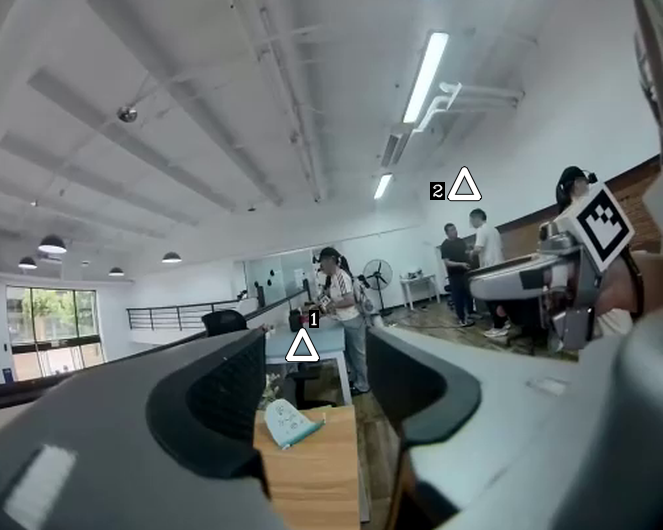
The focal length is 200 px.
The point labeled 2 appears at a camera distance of 3.36 m.
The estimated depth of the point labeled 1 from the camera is 1.61 m.
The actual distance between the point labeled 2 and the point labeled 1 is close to 4.04 m.
